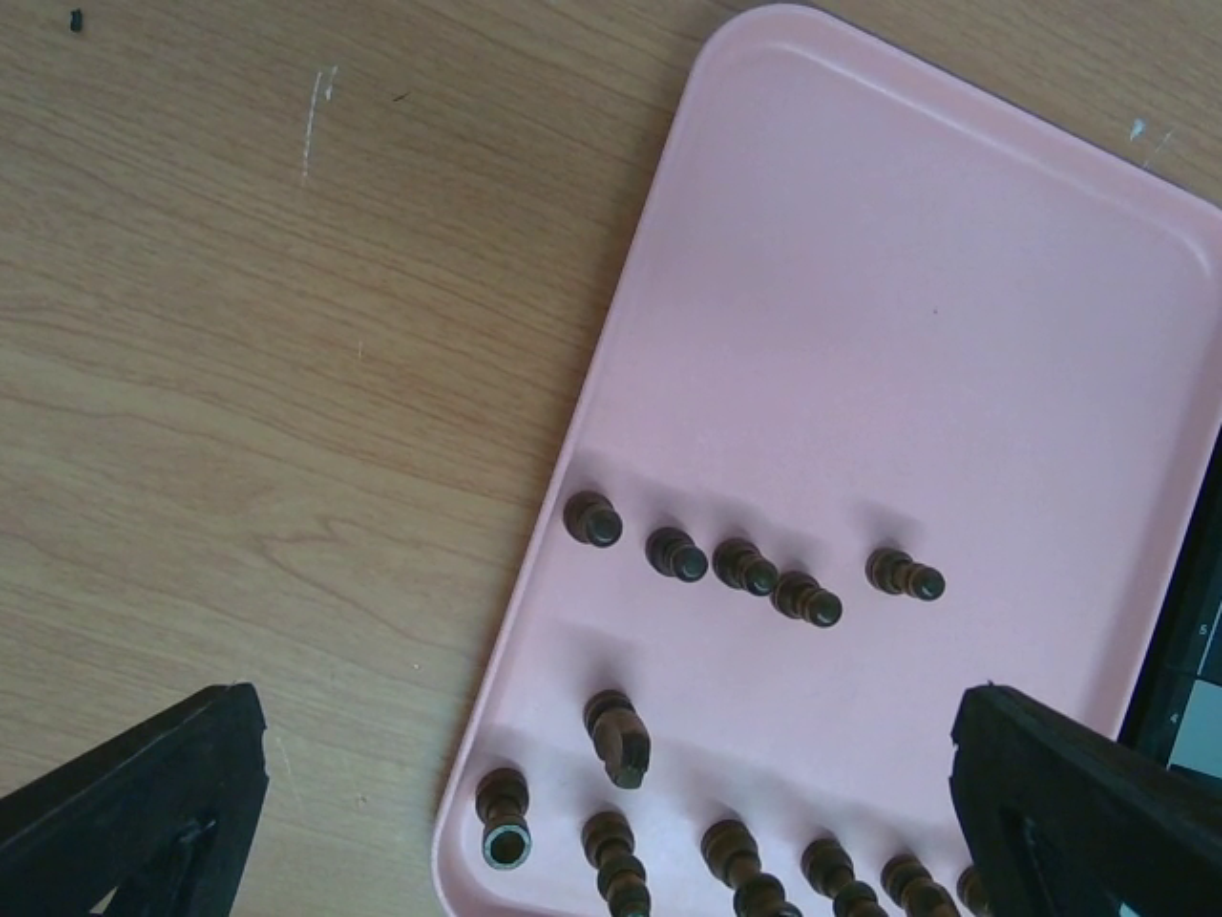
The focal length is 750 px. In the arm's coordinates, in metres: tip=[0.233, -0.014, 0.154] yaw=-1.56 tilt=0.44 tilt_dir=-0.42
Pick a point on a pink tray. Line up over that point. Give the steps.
Pink tray: pixel (913, 319)
Spot straight below the gripper: (525, 562)
Offset right in the picture ≈ 0.133 m
Offset up in the picture ≈ 0.077 m
Picture right, in the arm's axes = (cos(yaw), sin(yaw)) = (cos(-1.56), sin(-1.56)) = (0.011, -1.000)
Picture up, in the arm's axes = (-sin(yaw), cos(yaw)) = (1.000, 0.011)
Move = offset right * picture right + offset up * picture up = 0.133 * (0.011, -1.000) + 0.077 * (1.000, 0.011) = (0.078, -0.132) m
Goal = tip + move = (0.233, -0.014) + (0.078, -0.132) = (0.311, -0.146) m
Distance to move = sqrt(0.078^2 + (-0.132)^2) = 0.153 m
Lined up already (within 0.02 m)? 0.153 >= 0.02, so no
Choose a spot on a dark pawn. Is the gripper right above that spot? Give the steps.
Dark pawn: pixel (673, 553)
Spot straight below the gripper: (525, 562)
Offset right in the picture ≈ 0.042 m
Offset up in the picture ≈ 0.004 m
Picture right, in the arm's axes = (cos(yaw), sin(yaw)) = (cos(-1.56), sin(-1.56)) = (0.011, -1.000)
Picture up, in the arm's axes = (-sin(yaw), cos(yaw)) = (1.000, 0.011)
Move = offset right * picture right + offset up * picture up = 0.042 * (0.011, -1.000) + 0.004 * (1.000, 0.011) = (0.004, -0.042) m
Goal = tip + move = (0.233, -0.014) + (0.004, -0.042) = (0.237, -0.056) m
Distance to move = sqrt(0.004^2 + (-0.042)^2) = 0.042 m
Lined up (within 0.02 m)? 0.042 >= 0.02, so no
